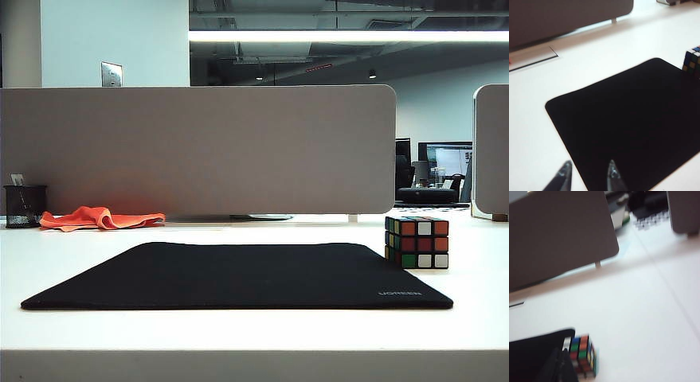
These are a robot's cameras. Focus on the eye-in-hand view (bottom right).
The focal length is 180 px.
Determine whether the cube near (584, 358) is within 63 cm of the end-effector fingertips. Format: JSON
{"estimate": true}
